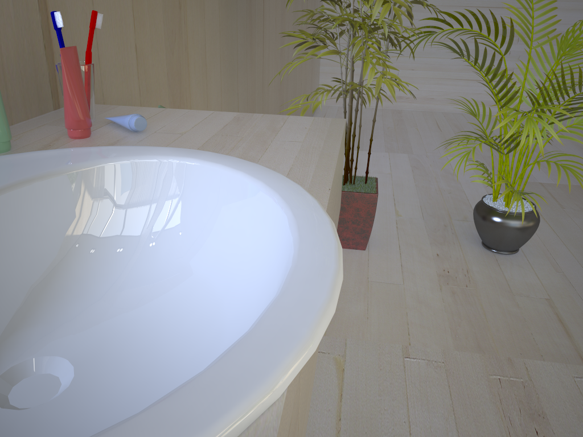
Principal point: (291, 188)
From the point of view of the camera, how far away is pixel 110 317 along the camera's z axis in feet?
1.86

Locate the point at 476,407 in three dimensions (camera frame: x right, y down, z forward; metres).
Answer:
(0.48, 0.57, 1.31)

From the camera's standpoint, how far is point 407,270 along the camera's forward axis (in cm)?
195

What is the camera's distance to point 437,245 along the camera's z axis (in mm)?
2162

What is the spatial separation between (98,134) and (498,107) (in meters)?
1.61

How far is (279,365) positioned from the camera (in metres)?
0.28

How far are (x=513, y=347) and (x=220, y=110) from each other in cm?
133

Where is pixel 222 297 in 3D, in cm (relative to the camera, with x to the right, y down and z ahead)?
(-7, 12, 53)

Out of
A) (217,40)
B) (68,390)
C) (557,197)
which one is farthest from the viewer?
(557,197)

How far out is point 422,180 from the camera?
2933 millimetres

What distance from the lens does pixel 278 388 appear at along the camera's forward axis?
0.28m

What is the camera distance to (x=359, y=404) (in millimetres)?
1303

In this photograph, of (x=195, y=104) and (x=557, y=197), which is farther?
(x=557, y=197)

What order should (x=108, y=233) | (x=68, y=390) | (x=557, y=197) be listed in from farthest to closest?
(x=557, y=197)
(x=108, y=233)
(x=68, y=390)

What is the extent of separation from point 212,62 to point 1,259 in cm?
142

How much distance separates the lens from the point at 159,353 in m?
0.50

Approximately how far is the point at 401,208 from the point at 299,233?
7.08ft

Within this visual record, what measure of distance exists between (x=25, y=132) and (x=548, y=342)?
60.9 inches

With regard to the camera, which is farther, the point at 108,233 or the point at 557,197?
the point at 557,197

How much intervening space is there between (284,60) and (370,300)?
2150mm

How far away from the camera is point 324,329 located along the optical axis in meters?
0.33

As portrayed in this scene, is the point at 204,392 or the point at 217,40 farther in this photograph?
the point at 217,40

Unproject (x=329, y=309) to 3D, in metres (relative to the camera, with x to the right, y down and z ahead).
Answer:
(0.03, 0.08, 0.34)
